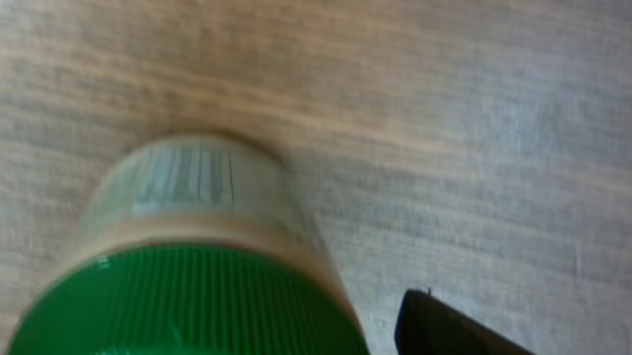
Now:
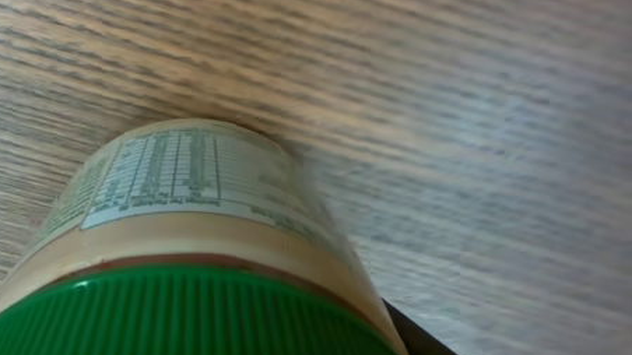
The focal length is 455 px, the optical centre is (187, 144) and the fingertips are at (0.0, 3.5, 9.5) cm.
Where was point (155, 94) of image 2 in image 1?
[179, 113]
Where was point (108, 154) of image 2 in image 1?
[141, 162]
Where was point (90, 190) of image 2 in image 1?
[131, 188]
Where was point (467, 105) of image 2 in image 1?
[449, 107]
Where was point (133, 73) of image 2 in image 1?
[160, 97]
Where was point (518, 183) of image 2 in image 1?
[500, 171]
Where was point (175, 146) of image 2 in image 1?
[198, 159]
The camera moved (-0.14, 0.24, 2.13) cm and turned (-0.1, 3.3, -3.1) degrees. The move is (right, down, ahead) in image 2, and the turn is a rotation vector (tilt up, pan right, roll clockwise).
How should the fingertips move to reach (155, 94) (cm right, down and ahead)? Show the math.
In image 1: (179, 113)
Lens distortion: small
Corrected for the turn = (179, 113) rotated by (0.1, -3.3, 3.1) degrees = (154, 111)
Shift in y = 111 - 94 = 17 px
Pixels from centre = 111 - 144 = -33 px
Depth = (focal length · move down - pixels from centre · move ahead) / shift = (455 · 0.24 - (-33) · 2.13) / 17 = (109.2 - (-70.29)) / 17 = 179.49 / 17 = 10.6 cm
Right of the camera = (x - centre x) · depth / focal length = (155 - 187) · 10.6 / 455 = -0.7 cm
Down from the camera = (y - centre y) · depth / focal length = (94 - 144) · 10.6 / 455 = -1.2 cm
From the fingertips = (right, down, depth) - fingertips = (-0.7, -1.2, 10.6) - (0.0, 3.5, 9.5) = (-0.7, -4.7, 1.1) cm
Between the fingers? no
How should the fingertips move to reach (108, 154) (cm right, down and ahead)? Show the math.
In image 1: (141, 162)
Lens distortion: small
Corrected for the turn = (141, 162) rotated by (0.1, -3.3, 3.1) degrees = (113, 158)
Shift in x = 113 - 108 = 5 px, too small to triangulate
Depth ≈ 10.1 cm
Right of the camera = (x - centre x) · depth / focal length = (108 - 187) · 10.1 / 455 = -1.8 cm
Down from the camera = (y - centre y) · depth / focal length = (154 - 144) · 10.1 / 455 = 0.2 cm
From the fingertips = (right, down, depth) - fingertips = (-1.8, 0.2, 10.1) - (0.0, 3.5, 9.5) = (-1.8, -3.3, 0.6) cm
Between the fingers? no
